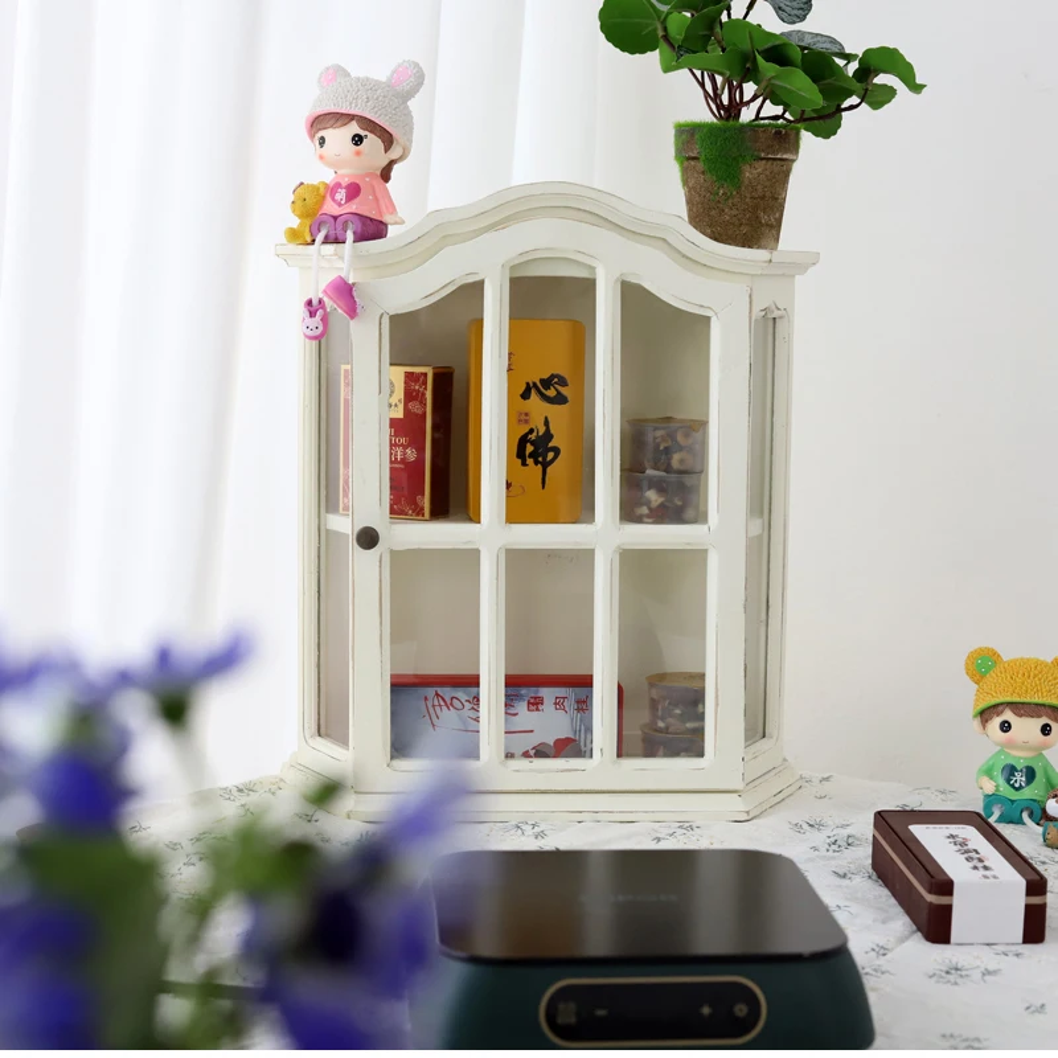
longest dimension the doll figurine with bunny hat at <359, 171>
Round it.
0.2 meters.
How far does the wooden box with white label at <959, 878> lie from the point of view of this shot?
A) 2.6 meters
B) 1.3 meters
B)
How long is the red box with chinese text at <525, 716>, measured along its longest visible side?
A) 0.2 meters
B) 0.1 meters
A)
Quick check: the yellow box with chinese characters at <533, 421> wider than 0.046 meters?
A) Yes
B) No
A)
I'd like to know the width of the terracotta pot. Round it.
0.1 meters.
